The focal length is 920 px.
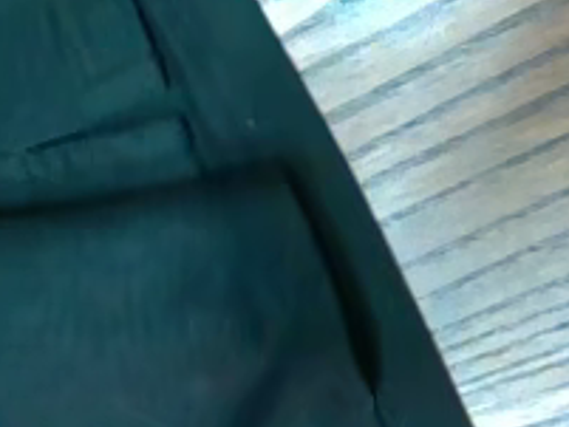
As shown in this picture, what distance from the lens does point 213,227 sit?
0.235 metres

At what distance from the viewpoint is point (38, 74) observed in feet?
0.753

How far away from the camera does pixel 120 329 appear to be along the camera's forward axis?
247 mm

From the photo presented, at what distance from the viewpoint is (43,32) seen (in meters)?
0.225

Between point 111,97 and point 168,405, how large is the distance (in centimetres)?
8.6

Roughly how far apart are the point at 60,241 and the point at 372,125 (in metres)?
0.088

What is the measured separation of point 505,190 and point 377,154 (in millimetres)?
31

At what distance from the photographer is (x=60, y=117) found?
0.763 feet

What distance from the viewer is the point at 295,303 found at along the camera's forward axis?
238 mm

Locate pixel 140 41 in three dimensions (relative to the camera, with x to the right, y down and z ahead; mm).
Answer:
(-36, -42, 223)

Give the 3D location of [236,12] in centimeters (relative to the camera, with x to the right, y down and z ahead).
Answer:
(-1.2, -4.8, 21.9)

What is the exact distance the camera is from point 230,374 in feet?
0.809

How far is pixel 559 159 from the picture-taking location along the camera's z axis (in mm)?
219

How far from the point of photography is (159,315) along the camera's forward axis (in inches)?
9.62

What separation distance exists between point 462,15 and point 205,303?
9.6cm

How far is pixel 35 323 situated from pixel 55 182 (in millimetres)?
42

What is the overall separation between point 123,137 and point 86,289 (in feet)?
0.144

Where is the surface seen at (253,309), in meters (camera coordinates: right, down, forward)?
(-0.009, 0.025, 0.240)
